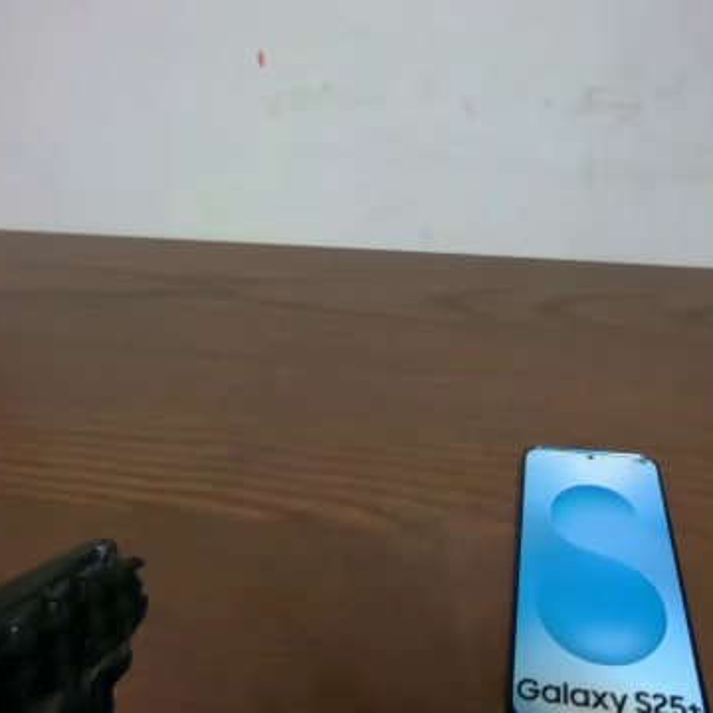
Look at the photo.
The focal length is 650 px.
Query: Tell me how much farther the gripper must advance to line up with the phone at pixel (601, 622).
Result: Approx. 12.2 cm.
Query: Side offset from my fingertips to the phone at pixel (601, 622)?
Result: 6.2 cm right.
